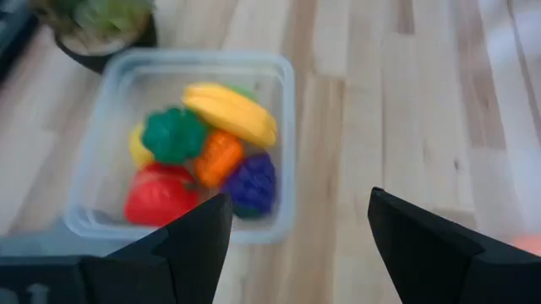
[request] Figure out whether the surface at [449, 218] or the surface at [350, 111] is nearer the camera.
[reply] the surface at [449, 218]
[request] Which one is farther, camera-wise: the surface at [297, 275] or the surface at [40, 169]?
[reply] the surface at [40, 169]
[request] Of the surface at [72, 72] and the surface at [192, 270], which one is farther from the camera?
[reply] the surface at [72, 72]
[request] The surface at [424, 183] — depth? (in cm)
[reply] about 27.7 cm
